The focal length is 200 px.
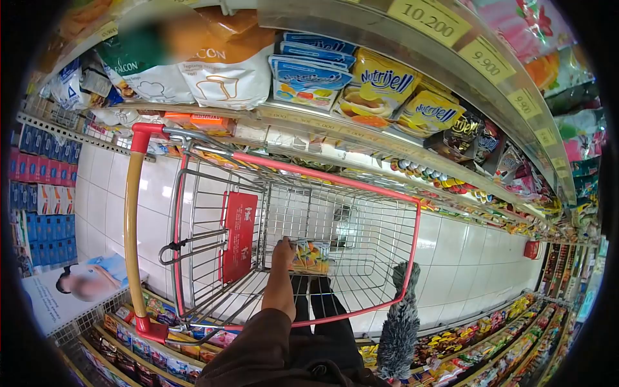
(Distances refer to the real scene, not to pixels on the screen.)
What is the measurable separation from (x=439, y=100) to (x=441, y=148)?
11.2 cm

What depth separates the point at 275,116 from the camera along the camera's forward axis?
308 mm

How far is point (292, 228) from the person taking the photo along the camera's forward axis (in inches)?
30.69

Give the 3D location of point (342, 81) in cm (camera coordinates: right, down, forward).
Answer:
(4.1, -14.6, 23.5)

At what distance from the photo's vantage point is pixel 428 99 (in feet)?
0.785

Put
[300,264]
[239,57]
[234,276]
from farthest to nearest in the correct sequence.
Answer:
[300,264]
[234,276]
[239,57]

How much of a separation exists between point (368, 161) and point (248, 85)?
42.4 cm

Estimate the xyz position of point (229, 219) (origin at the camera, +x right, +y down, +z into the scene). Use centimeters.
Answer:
(-21.2, 7.5, 47.1)

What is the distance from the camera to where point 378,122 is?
30.0cm

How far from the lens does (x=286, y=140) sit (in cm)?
53.2

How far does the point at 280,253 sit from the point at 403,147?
1.579 feet

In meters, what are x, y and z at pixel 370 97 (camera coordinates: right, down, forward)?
(0.087, -0.139, 0.265)

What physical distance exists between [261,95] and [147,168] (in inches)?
57.55

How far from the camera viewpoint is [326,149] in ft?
1.788

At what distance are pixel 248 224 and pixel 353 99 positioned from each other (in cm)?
46.2

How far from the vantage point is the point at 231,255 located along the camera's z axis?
0.487 m

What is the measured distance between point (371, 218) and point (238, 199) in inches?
20.24

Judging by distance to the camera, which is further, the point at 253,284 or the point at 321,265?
the point at 321,265

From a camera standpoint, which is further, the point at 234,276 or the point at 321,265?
the point at 321,265

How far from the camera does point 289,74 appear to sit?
0.227m

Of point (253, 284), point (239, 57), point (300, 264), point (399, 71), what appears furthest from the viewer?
point (300, 264)

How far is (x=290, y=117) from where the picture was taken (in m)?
0.307

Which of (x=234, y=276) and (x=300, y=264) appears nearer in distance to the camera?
(x=234, y=276)
